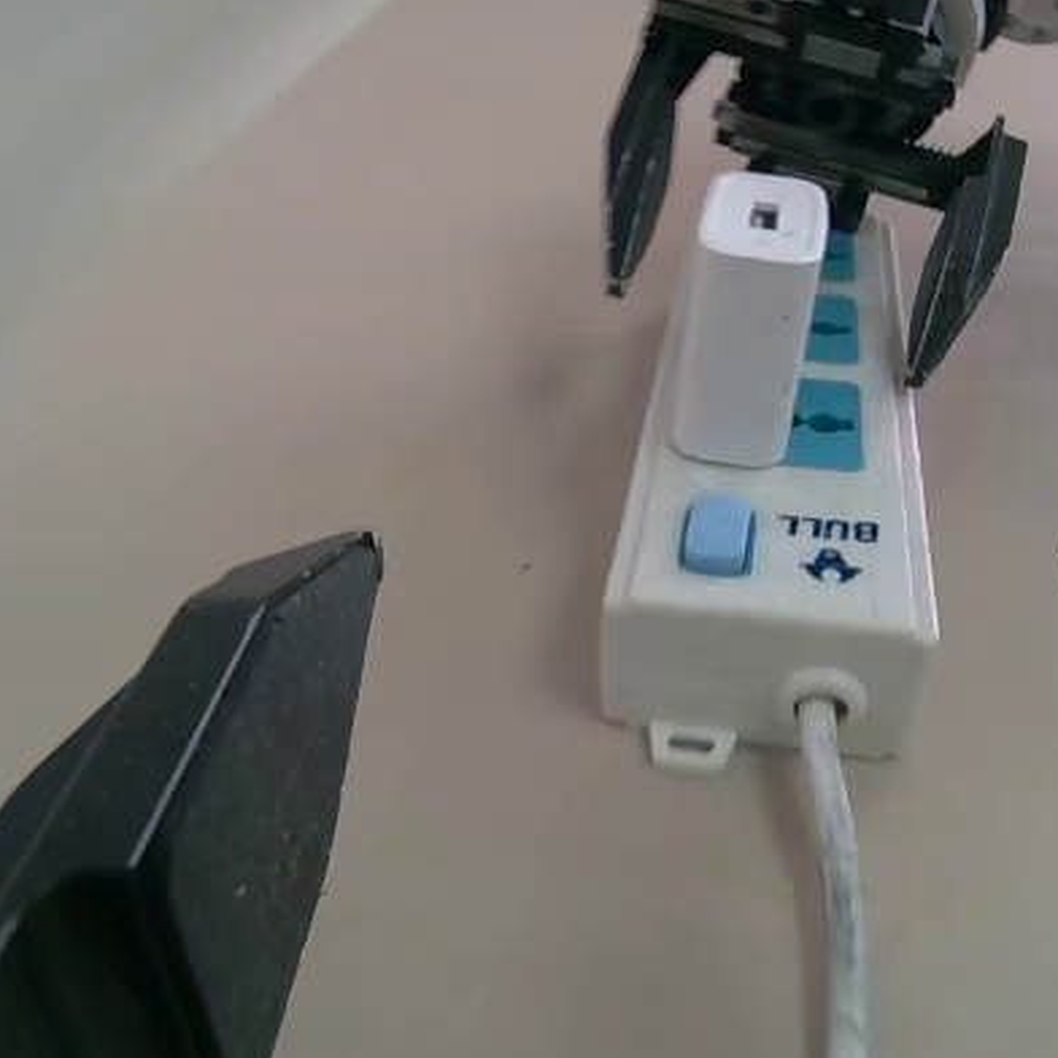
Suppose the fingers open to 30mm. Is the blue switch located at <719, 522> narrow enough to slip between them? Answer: yes
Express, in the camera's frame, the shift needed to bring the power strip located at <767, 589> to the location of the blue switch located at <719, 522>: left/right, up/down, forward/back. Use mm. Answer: 8 to the left, 11 up, 7 forward
